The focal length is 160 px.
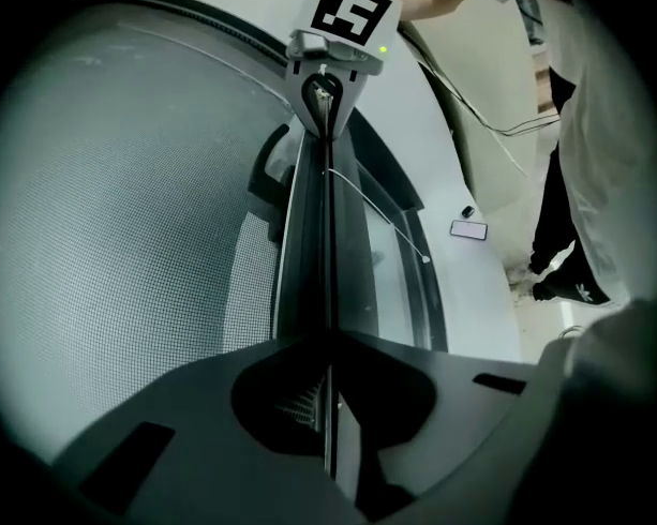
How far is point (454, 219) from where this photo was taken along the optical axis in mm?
665

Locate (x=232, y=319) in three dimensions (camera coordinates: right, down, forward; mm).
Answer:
(-86, 52, 129)

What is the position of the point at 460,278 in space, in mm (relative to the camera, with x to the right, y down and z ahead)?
(561, 70, 579)

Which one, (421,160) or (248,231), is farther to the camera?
(421,160)

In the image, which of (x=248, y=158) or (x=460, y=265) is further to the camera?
(x=460, y=265)

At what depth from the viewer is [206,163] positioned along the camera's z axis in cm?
13.8

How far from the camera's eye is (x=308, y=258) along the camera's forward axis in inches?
5.12

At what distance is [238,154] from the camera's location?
16.7 centimetres

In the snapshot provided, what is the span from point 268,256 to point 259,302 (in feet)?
0.162

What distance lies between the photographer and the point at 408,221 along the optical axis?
0.786 m

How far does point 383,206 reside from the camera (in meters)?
0.700

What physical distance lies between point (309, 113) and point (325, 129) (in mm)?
33

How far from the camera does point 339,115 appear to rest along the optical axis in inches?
6.37

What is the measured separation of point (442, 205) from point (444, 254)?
285mm

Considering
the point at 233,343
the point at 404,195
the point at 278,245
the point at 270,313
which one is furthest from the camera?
the point at 404,195

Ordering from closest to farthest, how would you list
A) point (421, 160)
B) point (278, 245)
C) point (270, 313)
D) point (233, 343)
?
point (233, 343) < point (270, 313) < point (278, 245) < point (421, 160)

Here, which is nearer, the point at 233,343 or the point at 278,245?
the point at 233,343

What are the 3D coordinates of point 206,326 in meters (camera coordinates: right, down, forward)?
(-0.103, 0.055, 0.113)

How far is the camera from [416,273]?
709mm

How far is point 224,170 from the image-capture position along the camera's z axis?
0.151 m

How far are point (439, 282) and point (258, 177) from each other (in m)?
0.773

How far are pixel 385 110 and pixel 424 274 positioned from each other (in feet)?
2.229

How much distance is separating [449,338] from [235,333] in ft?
2.413
